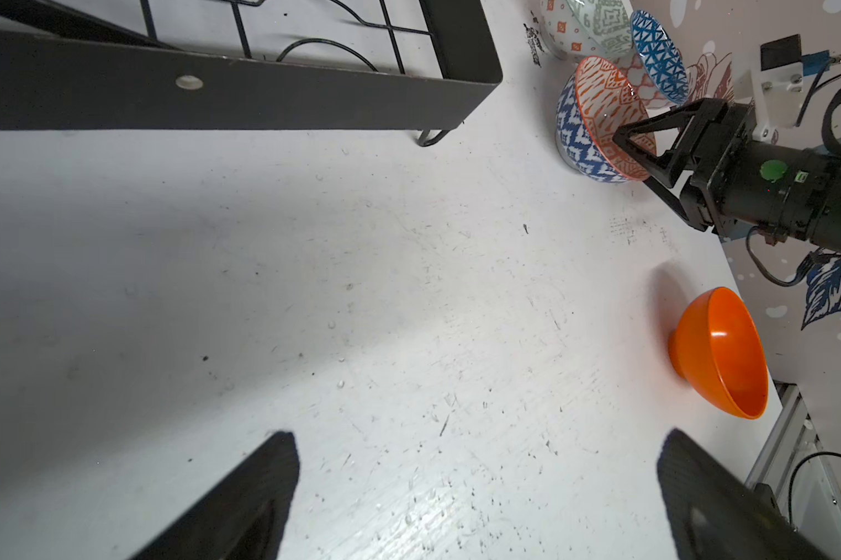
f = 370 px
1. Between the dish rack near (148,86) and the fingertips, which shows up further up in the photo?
In the photo, the dish rack near (148,86) appears further up.
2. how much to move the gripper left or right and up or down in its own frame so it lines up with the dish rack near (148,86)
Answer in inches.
In the gripper's own frame, pointing the fingers straight at the dish rack near (148,86) calls for a shift of 4.7 inches to the left and 2.8 inches up.
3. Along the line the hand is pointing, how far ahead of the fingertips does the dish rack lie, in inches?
The gripper's remaining advance to be level with the dish rack is 3.3 inches.
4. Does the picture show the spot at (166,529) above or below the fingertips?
In the picture, the spot at (166,529) is below the fingertips.
